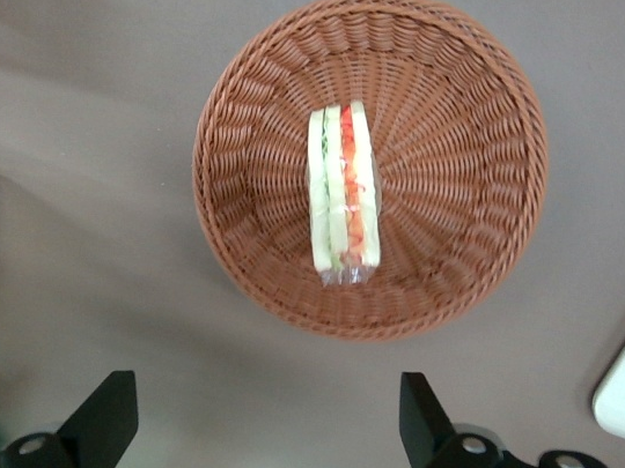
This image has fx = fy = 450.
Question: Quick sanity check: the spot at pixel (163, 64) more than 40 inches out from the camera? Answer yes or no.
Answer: No.

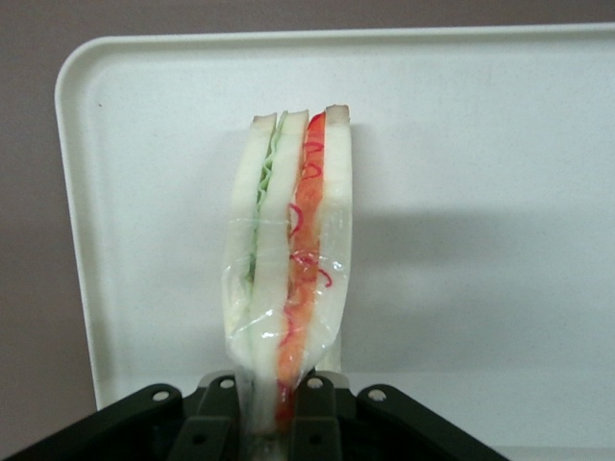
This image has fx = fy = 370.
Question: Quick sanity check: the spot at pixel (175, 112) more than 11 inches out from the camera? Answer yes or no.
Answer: No.

